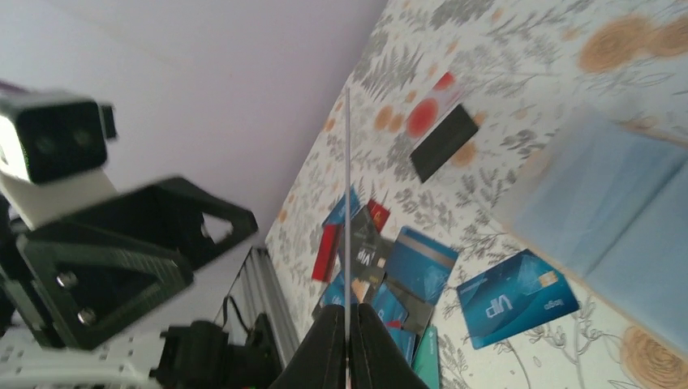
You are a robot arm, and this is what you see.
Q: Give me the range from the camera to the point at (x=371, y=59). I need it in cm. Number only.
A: 62.5
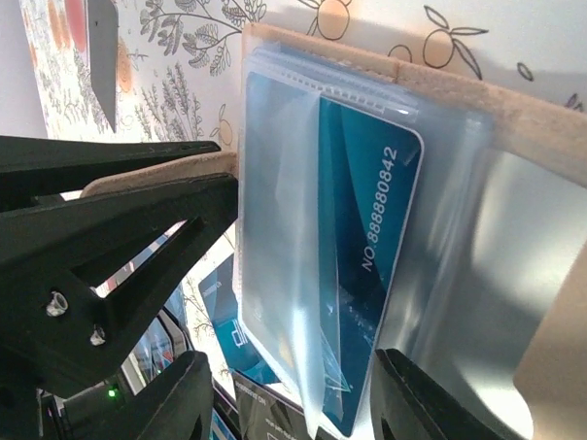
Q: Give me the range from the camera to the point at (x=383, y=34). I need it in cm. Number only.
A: 8.6
